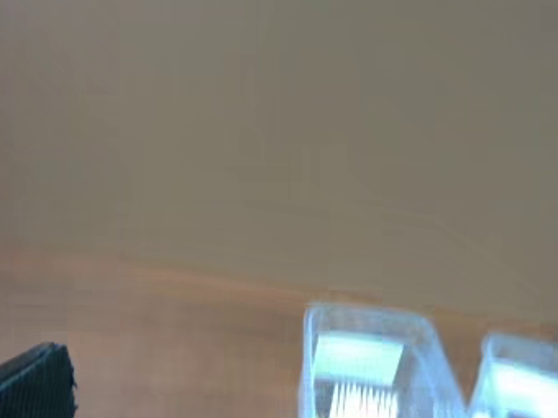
hey which is further back, the spot at (27, 190) or the spot at (192, 368)
Looks like the spot at (27, 190).

How far off is the spot at (27, 190) from the spot at (422, 210)?
494 millimeters

Compute the depth of the spot at (314, 146) in camera coordinates.
Its depth is about 637 millimeters.

From the camera, how far is the spot at (151, 9)?
That's 582 millimeters.

Depth of the spot at (422, 210) from the viewer?
Somewhere near 663 millimeters.

the depth at the spot at (58, 266)?
699 millimeters from the camera.

What's the depth of the spot at (484, 25) in this frame?
557 millimeters from the camera.

Please give distance of the spot at (314, 146) from the spot at (484, 25).
I'd say 237 millimeters.

